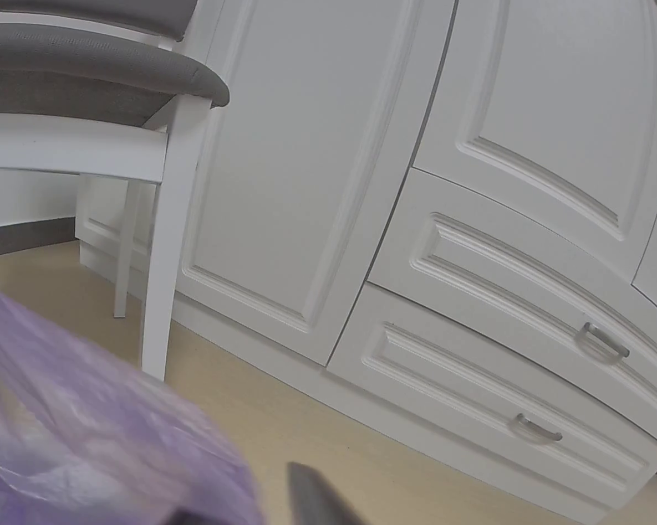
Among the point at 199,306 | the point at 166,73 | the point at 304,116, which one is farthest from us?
the point at 199,306

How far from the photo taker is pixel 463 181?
0.412m

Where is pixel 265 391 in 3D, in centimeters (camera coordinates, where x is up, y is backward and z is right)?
(-24.4, -50.2, -11.4)

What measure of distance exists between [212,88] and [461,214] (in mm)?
357

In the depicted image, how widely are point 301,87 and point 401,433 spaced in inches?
24.75

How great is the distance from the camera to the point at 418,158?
422 millimetres

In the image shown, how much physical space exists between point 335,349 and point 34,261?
0.902 m

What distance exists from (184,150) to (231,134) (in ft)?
1.075

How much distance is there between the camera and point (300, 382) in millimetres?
531

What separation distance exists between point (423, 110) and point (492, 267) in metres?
0.242

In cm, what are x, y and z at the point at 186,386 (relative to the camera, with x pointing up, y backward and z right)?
(-21.4, -42.6, -24.3)

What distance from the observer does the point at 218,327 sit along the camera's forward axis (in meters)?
0.564

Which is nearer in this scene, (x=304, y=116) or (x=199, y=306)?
(x=304, y=116)

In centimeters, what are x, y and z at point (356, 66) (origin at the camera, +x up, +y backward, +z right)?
(30.2, -42.0, 5.6)

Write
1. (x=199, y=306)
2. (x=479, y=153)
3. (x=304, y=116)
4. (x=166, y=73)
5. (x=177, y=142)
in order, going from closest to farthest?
(x=166, y=73)
(x=177, y=142)
(x=479, y=153)
(x=304, y=116)
(x=199, y=306)

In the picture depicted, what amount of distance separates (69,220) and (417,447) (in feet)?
4.083

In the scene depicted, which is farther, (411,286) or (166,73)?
(411,286)

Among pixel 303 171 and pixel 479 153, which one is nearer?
pixel 479 153

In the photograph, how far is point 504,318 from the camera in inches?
16.39

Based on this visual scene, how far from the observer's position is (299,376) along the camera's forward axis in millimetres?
529

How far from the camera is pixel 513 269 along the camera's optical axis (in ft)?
1.330

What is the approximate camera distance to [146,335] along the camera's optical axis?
0.225 m

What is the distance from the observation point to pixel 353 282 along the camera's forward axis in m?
0.472
